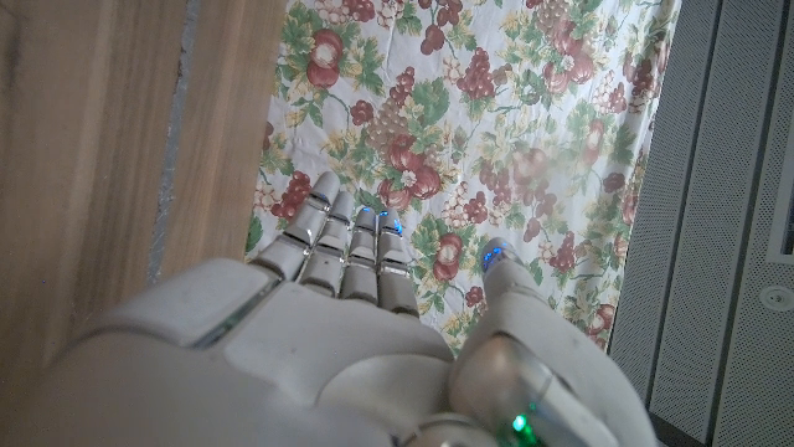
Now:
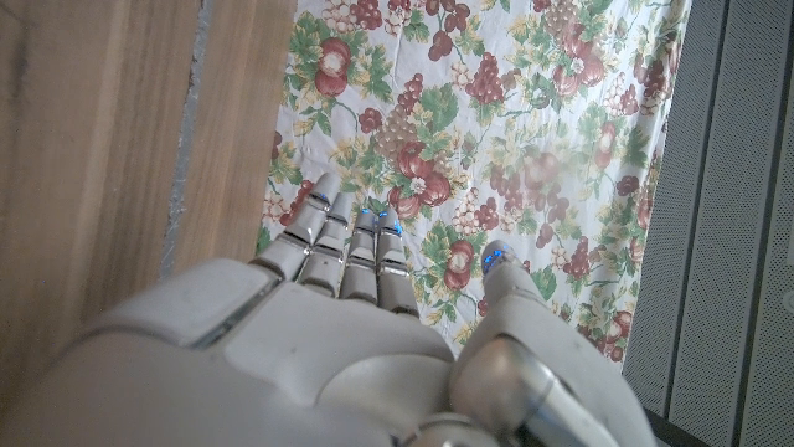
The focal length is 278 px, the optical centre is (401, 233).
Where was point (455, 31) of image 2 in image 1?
[448, 25]
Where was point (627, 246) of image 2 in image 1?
[611, 241]
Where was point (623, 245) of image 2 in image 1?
[608, 240]
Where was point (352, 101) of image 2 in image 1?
[344, 93]
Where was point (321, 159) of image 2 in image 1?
[313, 150]
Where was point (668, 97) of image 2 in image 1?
[655, 96]
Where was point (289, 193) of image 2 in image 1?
[280, 183]
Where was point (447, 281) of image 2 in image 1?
[436, 272]
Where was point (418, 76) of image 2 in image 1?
[410, 69]
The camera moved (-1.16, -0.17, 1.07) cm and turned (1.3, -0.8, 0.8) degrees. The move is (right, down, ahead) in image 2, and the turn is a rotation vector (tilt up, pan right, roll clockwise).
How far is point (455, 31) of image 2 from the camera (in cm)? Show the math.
In image 1: (448, 25)
Lens distortion: small, but non-square pixels can throw off triangulation
Depth ≈ 53.5 cm
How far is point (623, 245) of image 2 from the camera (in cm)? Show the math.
In image 1: (608, 240)
Lens distortion: small
Without the rotation = (608, 240) rotated by (-1.3, 0.8, -0.8) degrees = (614, 243)
Parallax in x = 614 - 623 = -9 px, too small to triangulate
Depth ≈ 63.7 cm
